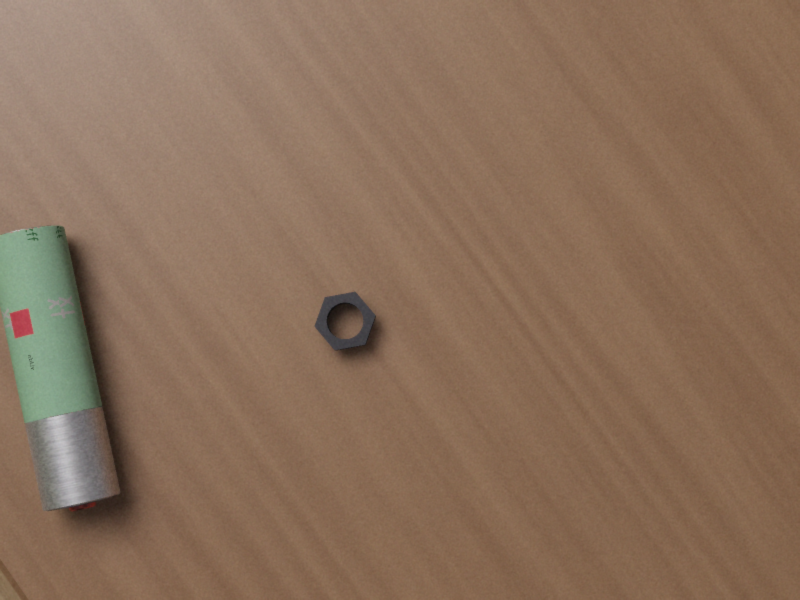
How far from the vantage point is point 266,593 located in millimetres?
386

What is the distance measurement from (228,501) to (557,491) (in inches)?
3.11

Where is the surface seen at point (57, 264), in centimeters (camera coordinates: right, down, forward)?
(-8.0, -0.8, 37.5)

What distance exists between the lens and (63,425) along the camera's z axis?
1.213 feet

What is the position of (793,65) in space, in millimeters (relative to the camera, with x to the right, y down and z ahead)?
(96, -57, 391)

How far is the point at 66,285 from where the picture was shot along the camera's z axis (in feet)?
1.233

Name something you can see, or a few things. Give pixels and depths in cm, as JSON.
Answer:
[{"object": "battery", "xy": [54, 370], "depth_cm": 37.1}]

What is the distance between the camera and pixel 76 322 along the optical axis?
37.6 centimetres

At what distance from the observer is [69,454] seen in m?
0.370

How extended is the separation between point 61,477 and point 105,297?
0.046m

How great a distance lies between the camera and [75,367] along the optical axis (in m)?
0.373

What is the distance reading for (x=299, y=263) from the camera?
390mm

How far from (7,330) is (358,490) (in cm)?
9.1

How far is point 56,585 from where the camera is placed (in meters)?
0.386
